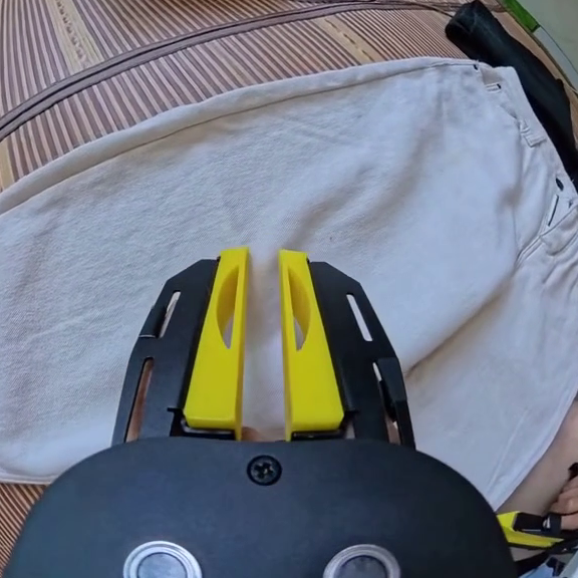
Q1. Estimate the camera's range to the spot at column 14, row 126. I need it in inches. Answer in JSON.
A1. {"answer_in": 7.0}

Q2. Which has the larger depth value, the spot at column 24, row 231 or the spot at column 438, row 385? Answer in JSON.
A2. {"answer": "spot at column 438, row 385"}

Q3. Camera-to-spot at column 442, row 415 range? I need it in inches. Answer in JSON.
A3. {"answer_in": 9.9}

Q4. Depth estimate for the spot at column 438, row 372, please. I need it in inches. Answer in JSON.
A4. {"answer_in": 9.9}

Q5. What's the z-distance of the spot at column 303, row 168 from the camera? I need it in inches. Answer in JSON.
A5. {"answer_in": 9.3}

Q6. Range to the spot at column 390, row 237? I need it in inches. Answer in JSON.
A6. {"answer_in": 9.7}

